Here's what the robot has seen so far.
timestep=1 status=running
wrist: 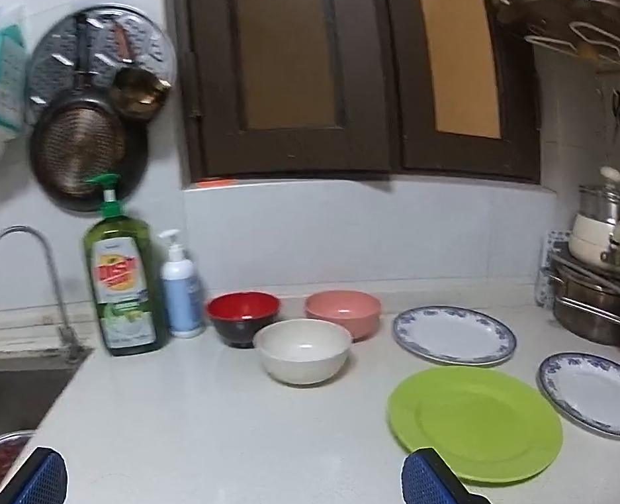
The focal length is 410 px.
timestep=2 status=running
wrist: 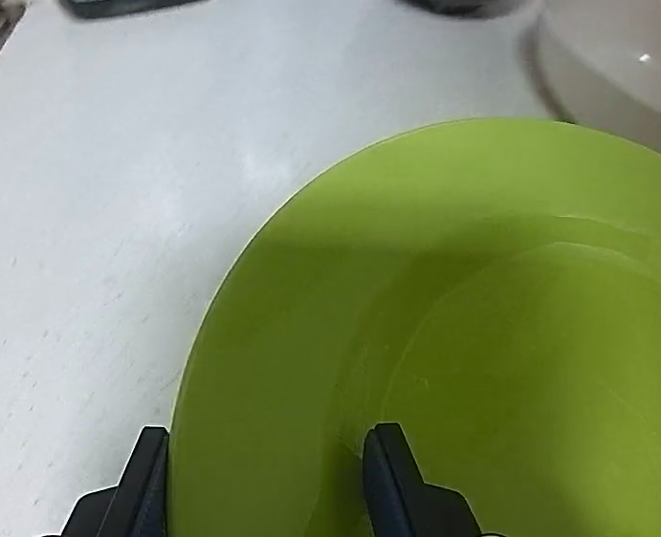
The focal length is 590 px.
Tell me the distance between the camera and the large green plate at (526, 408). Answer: 13.4 cm
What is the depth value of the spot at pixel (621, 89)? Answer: 21.0 cm
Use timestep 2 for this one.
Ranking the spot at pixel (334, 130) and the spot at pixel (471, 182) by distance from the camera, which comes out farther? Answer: the spot at pixel (334, 130)
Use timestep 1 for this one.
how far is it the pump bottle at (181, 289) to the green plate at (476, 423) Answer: 46.5 cm
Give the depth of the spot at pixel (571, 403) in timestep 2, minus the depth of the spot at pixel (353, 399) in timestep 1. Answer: -33.2 cm
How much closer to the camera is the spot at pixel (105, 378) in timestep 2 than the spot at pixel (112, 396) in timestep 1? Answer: 28.7 cm
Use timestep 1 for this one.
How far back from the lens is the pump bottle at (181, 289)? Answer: 61.3 cm
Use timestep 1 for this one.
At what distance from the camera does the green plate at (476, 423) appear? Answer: 40.7 cm
